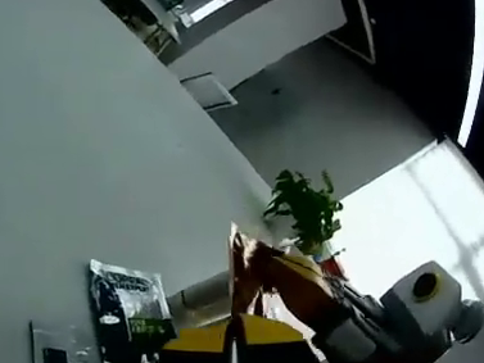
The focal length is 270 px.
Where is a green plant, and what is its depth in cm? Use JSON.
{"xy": [313, 208], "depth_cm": 106.6}
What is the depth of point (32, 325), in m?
0.163
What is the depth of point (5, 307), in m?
0.149
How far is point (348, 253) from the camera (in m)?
2.392
